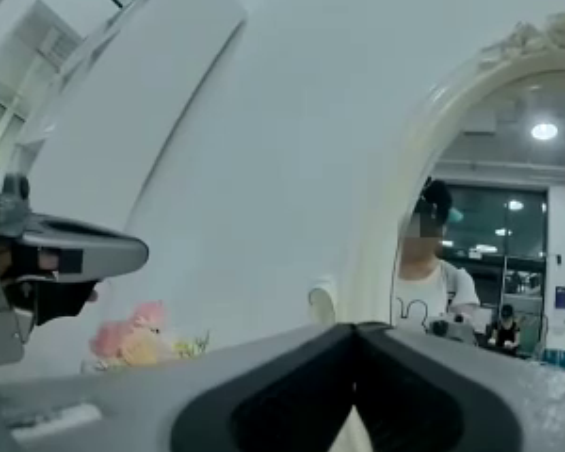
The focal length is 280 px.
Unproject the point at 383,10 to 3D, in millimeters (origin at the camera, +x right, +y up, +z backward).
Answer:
(201, 472, -482)

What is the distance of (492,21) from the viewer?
12.94 inches

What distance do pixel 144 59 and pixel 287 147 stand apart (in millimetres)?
456

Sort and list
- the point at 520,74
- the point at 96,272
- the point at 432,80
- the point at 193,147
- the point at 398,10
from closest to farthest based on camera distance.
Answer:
the point at 96,272, the point at 520,74, the point at 432,80, the point at 398,10, the point at 193,147

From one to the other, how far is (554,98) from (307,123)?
40.0cm

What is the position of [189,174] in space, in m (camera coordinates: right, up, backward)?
(-0.203, 0.107, -0.612)

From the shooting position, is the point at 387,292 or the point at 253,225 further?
the point at 253,225

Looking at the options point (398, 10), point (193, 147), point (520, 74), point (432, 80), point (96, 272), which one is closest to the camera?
point (96, 272)

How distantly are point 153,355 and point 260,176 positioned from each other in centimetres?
32.1

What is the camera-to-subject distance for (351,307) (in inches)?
11.25

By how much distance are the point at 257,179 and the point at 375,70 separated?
288 mm

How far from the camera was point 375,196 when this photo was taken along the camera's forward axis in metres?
0.31

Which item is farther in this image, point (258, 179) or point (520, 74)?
point (258, 179)

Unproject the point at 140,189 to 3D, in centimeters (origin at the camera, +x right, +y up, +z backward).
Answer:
(-35.1, 8.1, -68.9)

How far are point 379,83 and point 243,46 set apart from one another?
491 mm

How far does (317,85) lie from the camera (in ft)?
1.63

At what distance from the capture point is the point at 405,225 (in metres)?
0.30

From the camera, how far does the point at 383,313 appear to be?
27.9 cm

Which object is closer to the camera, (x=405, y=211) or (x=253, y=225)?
(x=405, y=211)

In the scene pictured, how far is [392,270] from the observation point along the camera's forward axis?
0.29m

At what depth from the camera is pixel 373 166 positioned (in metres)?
0.37

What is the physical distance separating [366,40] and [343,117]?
207 mm

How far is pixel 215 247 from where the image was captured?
0.49 meters
